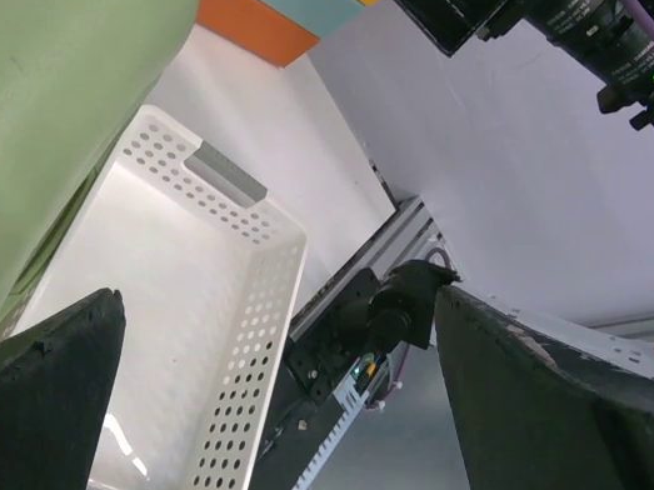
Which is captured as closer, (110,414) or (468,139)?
(110,414)

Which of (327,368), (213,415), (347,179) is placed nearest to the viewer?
(213,415)

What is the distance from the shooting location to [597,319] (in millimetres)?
849

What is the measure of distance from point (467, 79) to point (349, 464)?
1.730 feet

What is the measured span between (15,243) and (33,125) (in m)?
0.052

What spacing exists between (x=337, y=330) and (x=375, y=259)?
15.2 cm

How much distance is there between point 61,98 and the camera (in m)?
0.229

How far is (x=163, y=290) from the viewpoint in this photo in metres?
0.500

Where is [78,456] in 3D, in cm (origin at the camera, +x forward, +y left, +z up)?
(11.3, 5.4, -4.6)

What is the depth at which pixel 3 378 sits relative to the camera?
0.272 ft

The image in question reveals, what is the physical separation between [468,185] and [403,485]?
0.436m

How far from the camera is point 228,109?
62.7 centimetres

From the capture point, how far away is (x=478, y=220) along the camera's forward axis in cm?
86.1

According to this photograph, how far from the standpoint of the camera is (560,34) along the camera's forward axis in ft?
1.173

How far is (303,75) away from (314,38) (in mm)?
99

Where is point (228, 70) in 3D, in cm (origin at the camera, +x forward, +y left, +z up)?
(64.4, 12.1, 21.3)

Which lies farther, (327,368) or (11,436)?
(327,368)

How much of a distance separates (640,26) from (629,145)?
41.3 centimetres

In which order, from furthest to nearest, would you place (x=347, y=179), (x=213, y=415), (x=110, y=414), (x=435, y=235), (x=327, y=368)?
(x=435, y=235), (x=347, y=179), (x=327, y=368), (x=213, y=415), (x=110, y=414)

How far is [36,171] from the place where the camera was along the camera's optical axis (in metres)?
0.212

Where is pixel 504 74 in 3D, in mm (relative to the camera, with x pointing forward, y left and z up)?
(736, -236, 229)

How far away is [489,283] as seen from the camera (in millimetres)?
905

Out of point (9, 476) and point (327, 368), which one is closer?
point (9, 476)
